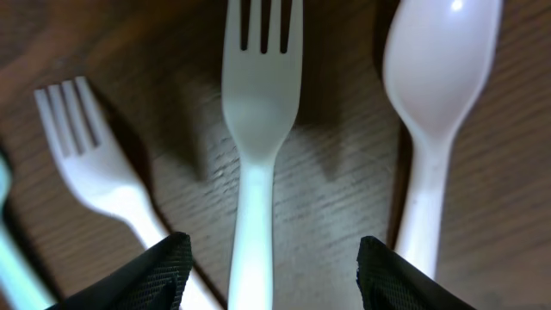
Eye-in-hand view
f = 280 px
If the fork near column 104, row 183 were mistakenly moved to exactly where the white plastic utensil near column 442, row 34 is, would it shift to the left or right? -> right
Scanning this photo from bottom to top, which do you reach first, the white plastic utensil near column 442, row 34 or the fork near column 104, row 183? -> the fork
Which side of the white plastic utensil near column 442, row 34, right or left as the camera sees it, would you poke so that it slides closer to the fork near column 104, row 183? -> right
